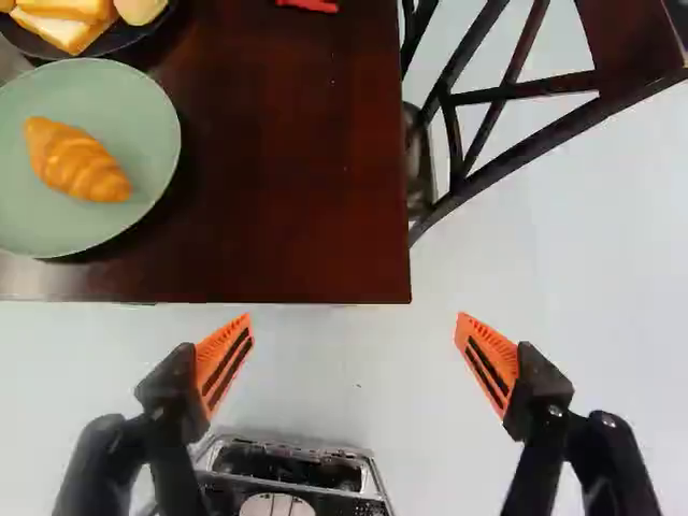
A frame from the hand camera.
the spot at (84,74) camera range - 30 centimeters
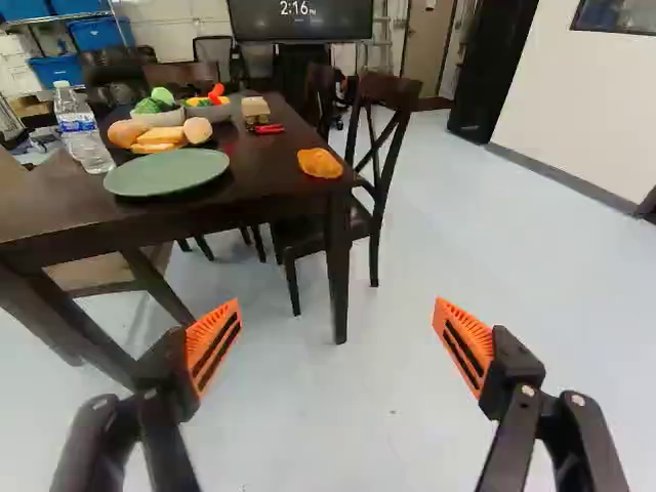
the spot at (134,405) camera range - 10 centimeters
